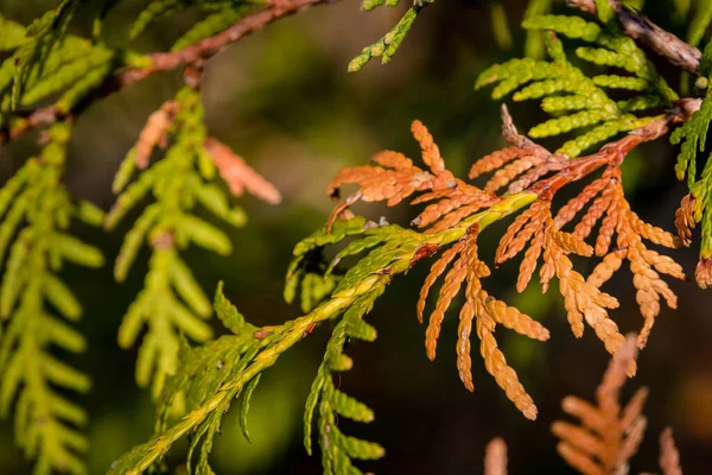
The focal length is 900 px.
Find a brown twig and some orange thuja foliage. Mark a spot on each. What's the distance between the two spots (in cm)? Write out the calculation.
Brown twig: at (611, 150), depth ~ 15.4 cm
Orange thuja foliage: at (526, 235), depth ~ 14.7 cm
Difference across the image ~ 2.2 cm
Depth difference = 15.4 - 14.7 = 0.7 cm
Straight-line distance = sqrt(difference across the image**2 + depth difference**2) = sqrt(2.2**2 + 0.7**2) = 2.3 cm
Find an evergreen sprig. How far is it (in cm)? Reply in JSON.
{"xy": [170, 234], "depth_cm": 19.6}
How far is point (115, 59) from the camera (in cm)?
19.3
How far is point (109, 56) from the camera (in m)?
0.19
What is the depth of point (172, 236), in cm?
19.6
